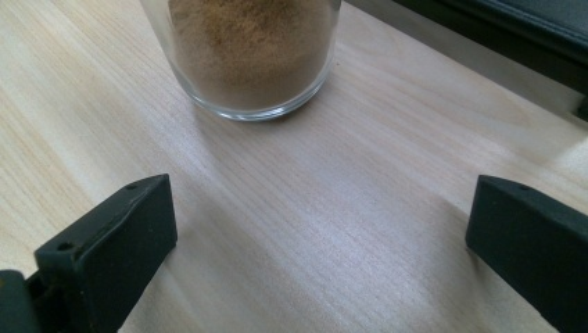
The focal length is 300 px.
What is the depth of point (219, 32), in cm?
11.0
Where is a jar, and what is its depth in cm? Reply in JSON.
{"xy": [247, 47], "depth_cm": 11.6}
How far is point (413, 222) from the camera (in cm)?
13.6
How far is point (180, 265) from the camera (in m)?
0.128
